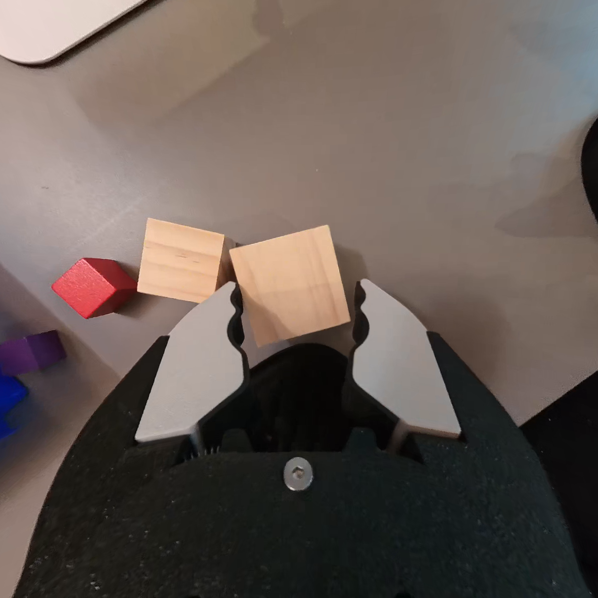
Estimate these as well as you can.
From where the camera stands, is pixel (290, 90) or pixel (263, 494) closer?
pixel (263, 494)
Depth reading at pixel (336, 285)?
127 mm
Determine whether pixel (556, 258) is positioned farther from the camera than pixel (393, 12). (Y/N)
Y
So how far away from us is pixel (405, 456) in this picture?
64 mm
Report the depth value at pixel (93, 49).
150 mm
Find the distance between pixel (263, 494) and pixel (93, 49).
242 mm
